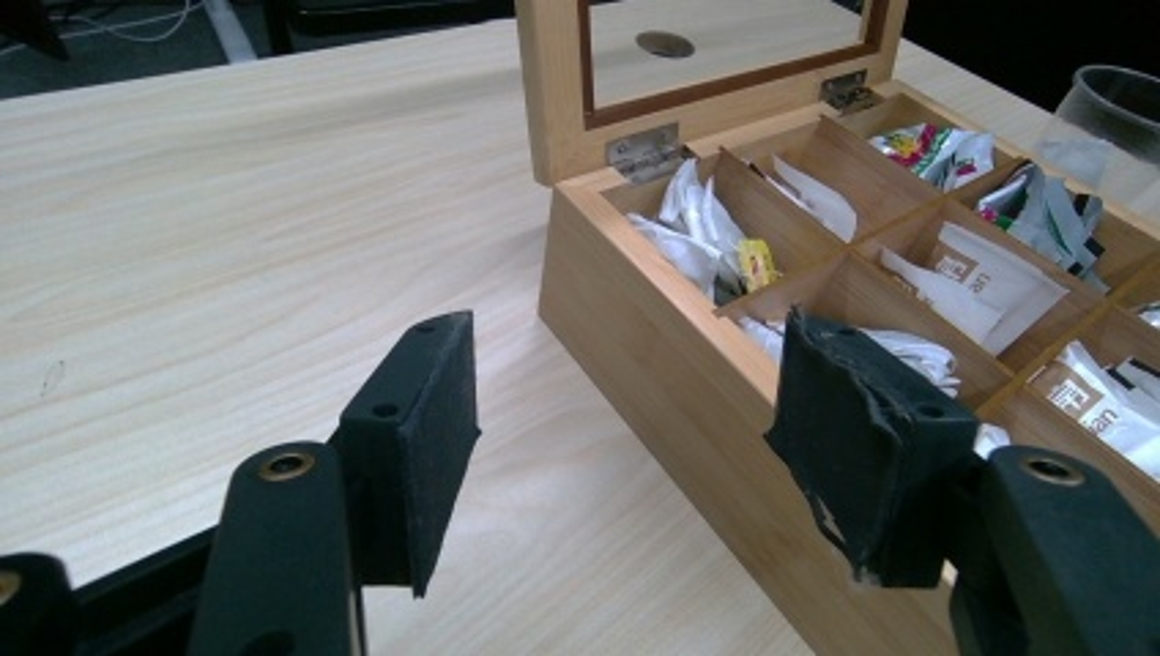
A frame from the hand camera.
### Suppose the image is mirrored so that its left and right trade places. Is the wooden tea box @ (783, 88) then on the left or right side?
left

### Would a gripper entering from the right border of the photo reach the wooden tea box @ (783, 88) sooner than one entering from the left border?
yes

